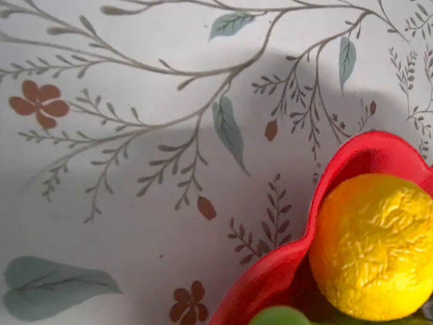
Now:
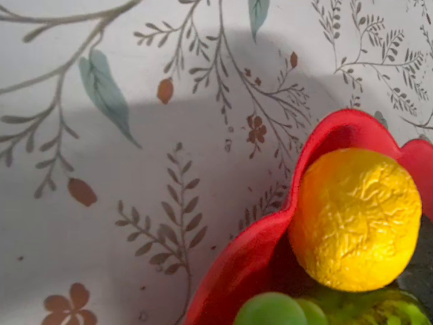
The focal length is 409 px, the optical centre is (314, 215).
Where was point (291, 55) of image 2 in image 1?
[370, 104]
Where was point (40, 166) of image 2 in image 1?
[180, 185]
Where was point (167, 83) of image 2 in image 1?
[273, 124]
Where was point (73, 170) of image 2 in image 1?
[201, 190]
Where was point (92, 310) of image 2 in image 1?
[205, 304]
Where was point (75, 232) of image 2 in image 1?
[199, 240]
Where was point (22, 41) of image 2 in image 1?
[176, 89]
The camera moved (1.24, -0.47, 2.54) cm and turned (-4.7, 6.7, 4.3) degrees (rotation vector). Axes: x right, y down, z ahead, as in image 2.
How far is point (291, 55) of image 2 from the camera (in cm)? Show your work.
In image 1: (370, 104)
Lens distortion: small, but non-square pixels can throw off triangulation
Depth ~ 22.0 cm
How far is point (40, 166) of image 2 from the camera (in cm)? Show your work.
In image 1: (180, 185)
Lens distortion: small
Without the rotation = (180, 185) rotated by (4.7, -6.7, -4.3) degrees = (120, 161)
Shift in x = 120 - 40 = 80 px
Pixels from centre = 120 - 314 = -194 px
Depth = (focal length * move right - pixels from centre * move ahead) / shift = (409 * 1.24 - (-194) * 2.54) / 80 = (507.16 - (-492.76)) / 80 = 999.92 / 80 = 12.5 cm
